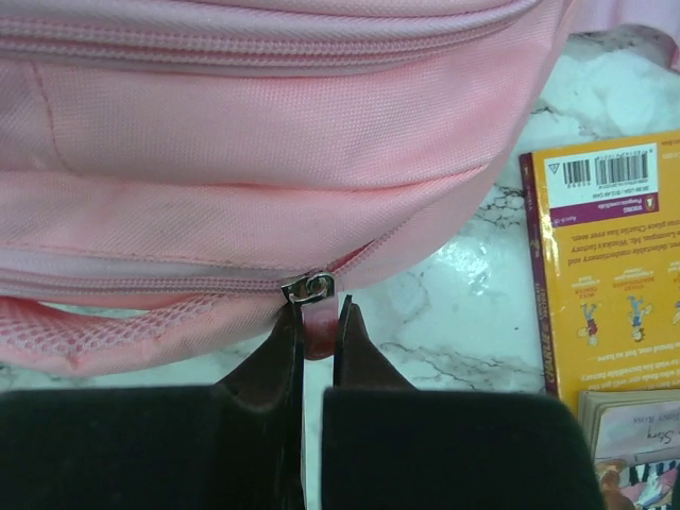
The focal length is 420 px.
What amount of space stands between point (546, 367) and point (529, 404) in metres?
0.233

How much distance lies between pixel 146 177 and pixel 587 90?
0.238 meters

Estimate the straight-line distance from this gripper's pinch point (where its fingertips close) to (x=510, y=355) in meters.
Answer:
0.141

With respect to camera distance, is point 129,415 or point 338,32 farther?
point 338,32

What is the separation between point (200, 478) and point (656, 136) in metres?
0.268

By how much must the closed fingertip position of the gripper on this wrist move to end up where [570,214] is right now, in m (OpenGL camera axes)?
(0.127, 0.043, -0.071)

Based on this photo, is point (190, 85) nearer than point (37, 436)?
No

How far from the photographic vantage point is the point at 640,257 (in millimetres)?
225

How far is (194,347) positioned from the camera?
0.437ft

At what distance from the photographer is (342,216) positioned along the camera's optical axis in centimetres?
10.7

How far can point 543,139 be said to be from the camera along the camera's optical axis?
0.757ft

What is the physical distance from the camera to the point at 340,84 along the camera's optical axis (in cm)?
9.5

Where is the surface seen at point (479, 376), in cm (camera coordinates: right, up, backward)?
(7.8, -6.8, -23.8)

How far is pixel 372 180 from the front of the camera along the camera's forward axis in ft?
0.347

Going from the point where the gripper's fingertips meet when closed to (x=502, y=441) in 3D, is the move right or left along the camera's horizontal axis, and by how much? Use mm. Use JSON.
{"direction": "right", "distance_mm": 18}

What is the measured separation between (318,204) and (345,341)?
3.5cm

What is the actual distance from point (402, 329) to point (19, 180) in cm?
18.3

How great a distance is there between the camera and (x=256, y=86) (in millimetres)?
92

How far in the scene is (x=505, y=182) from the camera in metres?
0.231

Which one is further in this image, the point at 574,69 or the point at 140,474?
the point at 574,69

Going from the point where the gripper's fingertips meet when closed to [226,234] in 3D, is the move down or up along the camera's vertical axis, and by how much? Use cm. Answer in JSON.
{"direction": "up", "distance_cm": 2.5}

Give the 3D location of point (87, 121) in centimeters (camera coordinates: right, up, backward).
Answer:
(-5.6, 3.0, -9.0)

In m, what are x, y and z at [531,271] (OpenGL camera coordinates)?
(0.107, -0.008, -0.236)

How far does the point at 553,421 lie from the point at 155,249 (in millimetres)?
96

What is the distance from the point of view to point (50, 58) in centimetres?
8.4

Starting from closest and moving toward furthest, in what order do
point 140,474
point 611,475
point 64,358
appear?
point 140,474 → point 64,358 → point 611,475

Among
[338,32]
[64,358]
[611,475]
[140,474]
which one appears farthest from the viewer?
[611,475]
